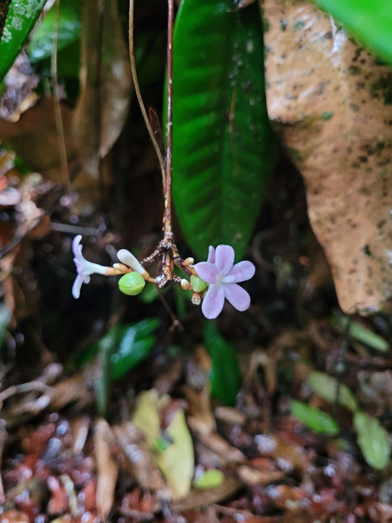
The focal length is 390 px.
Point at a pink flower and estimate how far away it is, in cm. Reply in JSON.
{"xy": [223, 281], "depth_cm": 13.0}
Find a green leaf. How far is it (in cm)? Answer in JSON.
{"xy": [104, 367], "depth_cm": 24.2}
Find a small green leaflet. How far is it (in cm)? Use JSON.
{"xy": [332, 390], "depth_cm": 23.5}
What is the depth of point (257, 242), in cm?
27.9
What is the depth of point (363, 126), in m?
0.148
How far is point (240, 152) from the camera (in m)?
0.175
